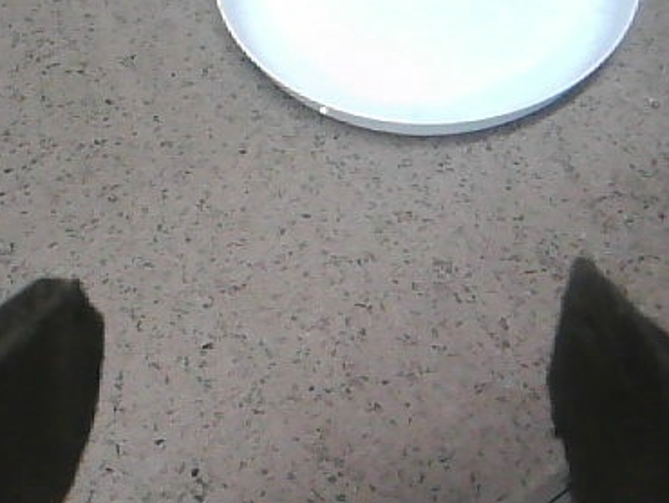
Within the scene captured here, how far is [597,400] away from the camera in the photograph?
0.344ft

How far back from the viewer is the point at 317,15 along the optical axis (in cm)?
37.9

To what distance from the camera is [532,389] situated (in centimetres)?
29.9

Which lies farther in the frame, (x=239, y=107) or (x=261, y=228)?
(x=239, y=107)

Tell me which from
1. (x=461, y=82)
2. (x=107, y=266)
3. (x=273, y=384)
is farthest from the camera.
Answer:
(x=461, y=82)

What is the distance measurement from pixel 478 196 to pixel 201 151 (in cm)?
11.0

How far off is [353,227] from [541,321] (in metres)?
0.07

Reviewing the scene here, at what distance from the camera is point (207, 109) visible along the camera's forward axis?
362 millimetres

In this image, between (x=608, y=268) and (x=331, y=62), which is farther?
(x=331, y=62)

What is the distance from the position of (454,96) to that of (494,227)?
5.9 centimetres

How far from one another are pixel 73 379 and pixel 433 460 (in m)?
0.20

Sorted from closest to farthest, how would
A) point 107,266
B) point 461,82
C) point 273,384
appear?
1. point 273,384
2. point 107,266
3. point 461,82

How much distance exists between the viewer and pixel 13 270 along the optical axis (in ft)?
1.08

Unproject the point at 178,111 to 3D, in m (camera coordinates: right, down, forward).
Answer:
(-0.065, -0.058, 0.362)

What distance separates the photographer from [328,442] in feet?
0.96

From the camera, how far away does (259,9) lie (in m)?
0.38

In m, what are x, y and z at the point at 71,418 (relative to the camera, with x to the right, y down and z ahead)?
(-0.031, 0.020, 0.109)

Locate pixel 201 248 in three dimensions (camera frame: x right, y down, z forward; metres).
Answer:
(-0.049, -0.001, 0.330)

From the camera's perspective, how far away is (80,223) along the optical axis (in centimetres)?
33.8

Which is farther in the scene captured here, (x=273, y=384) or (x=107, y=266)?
(x=107, y=266)

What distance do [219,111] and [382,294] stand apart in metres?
0.11

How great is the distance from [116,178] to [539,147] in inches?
6.55

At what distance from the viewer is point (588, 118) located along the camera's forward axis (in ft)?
1.15
